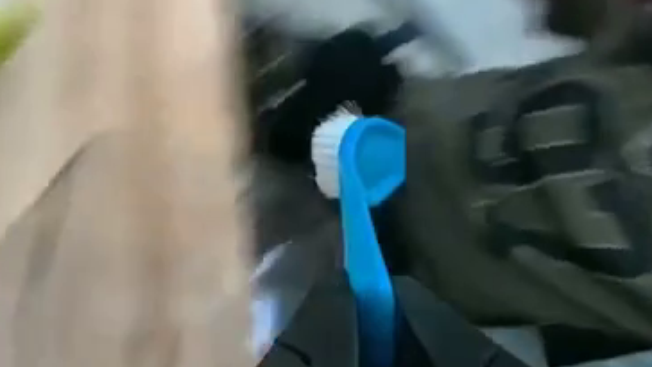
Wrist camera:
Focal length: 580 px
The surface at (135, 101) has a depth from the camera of 36.1 centimeters.
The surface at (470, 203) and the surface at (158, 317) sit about 53.4 centimeters from each other.
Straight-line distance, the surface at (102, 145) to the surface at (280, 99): 16.6 centimeters.
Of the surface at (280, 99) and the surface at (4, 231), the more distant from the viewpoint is the surface at (280, 99).
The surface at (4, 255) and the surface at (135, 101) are 12.8 centimeters apart.
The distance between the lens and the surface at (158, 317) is 32.3 centimeters.
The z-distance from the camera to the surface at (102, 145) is 33.2 centimeters.
